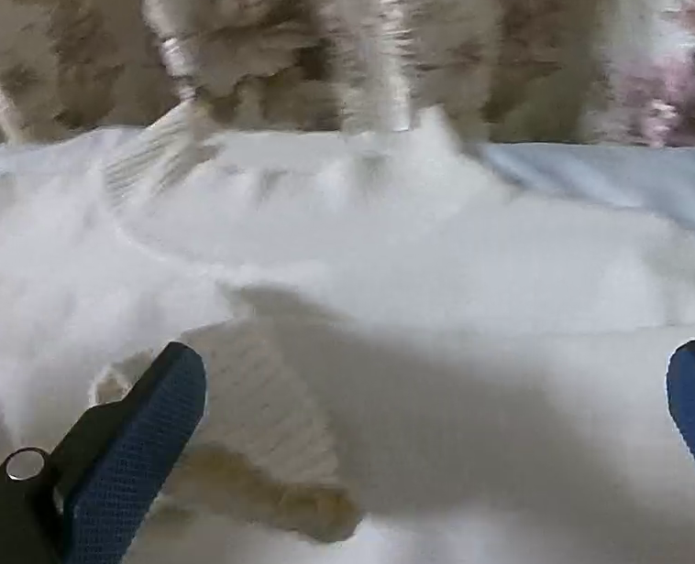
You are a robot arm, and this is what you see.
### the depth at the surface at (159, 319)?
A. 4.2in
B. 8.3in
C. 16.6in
B. 8.3in

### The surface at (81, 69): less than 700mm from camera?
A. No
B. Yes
B. Yes

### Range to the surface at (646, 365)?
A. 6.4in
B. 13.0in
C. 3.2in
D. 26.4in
A. 6.4in

